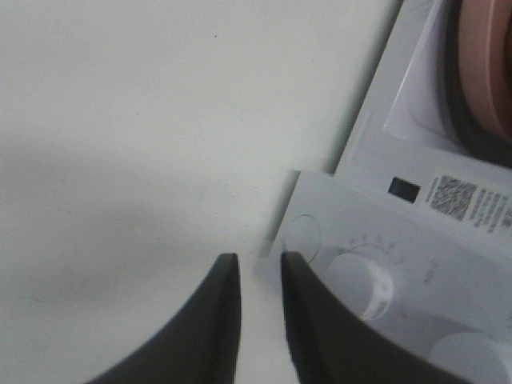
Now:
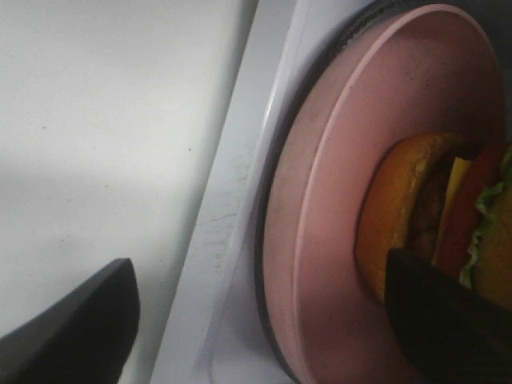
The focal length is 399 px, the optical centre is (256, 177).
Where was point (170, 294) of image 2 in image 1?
[374, 70]
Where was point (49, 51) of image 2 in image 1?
out of view
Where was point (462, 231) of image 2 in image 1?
out of view
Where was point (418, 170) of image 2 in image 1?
out of view
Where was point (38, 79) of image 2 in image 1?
out of view
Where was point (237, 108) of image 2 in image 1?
out of view
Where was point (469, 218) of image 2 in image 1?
out of view
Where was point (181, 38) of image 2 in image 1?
out of view
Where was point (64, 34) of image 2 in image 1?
out of view
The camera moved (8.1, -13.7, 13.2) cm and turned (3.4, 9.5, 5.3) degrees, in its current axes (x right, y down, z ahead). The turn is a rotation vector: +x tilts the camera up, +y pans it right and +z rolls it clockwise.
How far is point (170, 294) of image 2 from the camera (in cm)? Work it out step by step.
Same point in image 1: (374, 70)
Lens distortion: small
Without the rotation = (374, 70) rotated by (-3.4, -9.5, -5.3) degrees = (295, 91)
Disparity in y = 91 - 294 = -203 px
Pixels from centre = 91 - 177 = -86 px
Depth = (focal length · move down - pixels from centre · move ahead) / disparity = (399 · (-13.7) - (-86) · 13.2) / (-203) = (-5466.3 - (-1135.2)) / (-203) = -4331.1 / (-203) = 21.3 cm
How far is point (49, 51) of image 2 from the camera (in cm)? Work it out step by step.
Same point in image 1: out of view, so can't triangulate
Depth ≈ 15.7 cm
